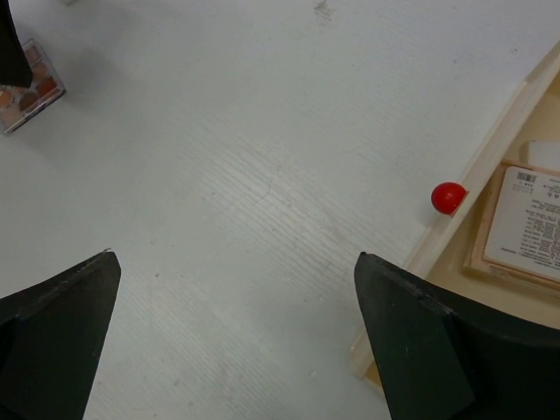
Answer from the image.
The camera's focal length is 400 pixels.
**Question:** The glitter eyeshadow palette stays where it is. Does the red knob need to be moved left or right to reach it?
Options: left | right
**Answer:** left

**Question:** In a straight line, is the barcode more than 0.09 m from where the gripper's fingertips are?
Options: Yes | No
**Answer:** Yes

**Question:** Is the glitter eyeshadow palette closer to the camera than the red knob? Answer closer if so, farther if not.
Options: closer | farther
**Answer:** farther

